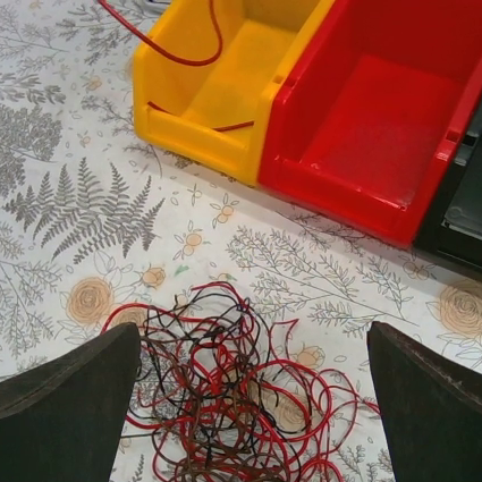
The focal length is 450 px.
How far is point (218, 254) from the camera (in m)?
0.357
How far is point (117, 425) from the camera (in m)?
0.127
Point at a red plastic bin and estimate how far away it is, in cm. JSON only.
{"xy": [373, 107], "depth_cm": 37.3}
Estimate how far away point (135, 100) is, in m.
0.355
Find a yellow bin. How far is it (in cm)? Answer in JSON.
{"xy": [268, 33], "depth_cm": 41.9}
